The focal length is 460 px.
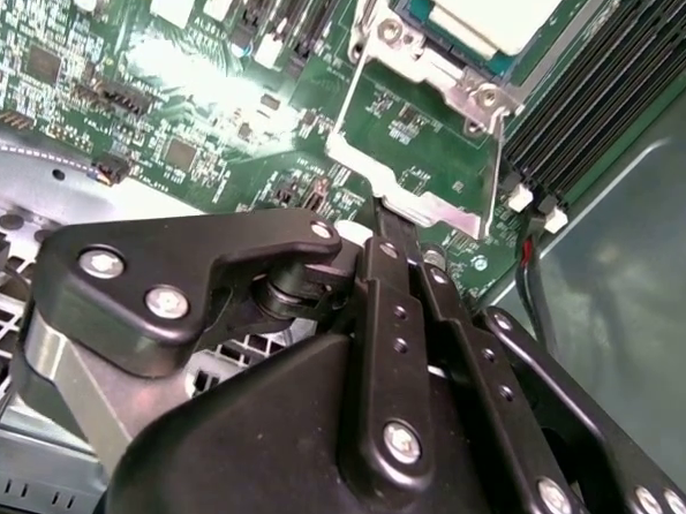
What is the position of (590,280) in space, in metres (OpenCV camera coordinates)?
(0.101, 0.010, 0.184)

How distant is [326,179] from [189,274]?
12.7 centimetres

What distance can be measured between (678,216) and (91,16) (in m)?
0.224

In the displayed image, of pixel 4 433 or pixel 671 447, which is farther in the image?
pixel 4 433

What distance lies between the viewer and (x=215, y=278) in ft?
0.288

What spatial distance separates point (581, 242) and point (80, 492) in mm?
241

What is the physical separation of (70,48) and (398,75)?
4.88 inches

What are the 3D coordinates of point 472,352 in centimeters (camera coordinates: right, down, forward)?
(2.7, 2.0, 9.4)

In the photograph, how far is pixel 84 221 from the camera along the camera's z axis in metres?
0.227

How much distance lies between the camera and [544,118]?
18.3cm

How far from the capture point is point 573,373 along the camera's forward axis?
17.1 centimetres

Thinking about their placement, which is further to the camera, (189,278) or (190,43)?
(190,43)

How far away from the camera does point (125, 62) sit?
0.569 feet

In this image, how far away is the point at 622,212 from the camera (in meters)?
0.185

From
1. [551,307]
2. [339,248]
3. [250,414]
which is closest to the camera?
[250,414]

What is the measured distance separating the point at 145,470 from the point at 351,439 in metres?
0.027

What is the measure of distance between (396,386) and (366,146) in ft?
0.448

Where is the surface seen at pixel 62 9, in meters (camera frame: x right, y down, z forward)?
(-0.101, -0.089, 0.163)

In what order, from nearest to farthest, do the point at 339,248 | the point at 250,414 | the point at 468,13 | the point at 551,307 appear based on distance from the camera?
the point at 250,414 → the point at 339,248 → the point at 468,13 → the point at 551,307

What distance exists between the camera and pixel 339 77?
0.177m

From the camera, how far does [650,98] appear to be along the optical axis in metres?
0.179

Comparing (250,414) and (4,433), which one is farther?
(4,433)

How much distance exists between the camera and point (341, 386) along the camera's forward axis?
0.257 ft
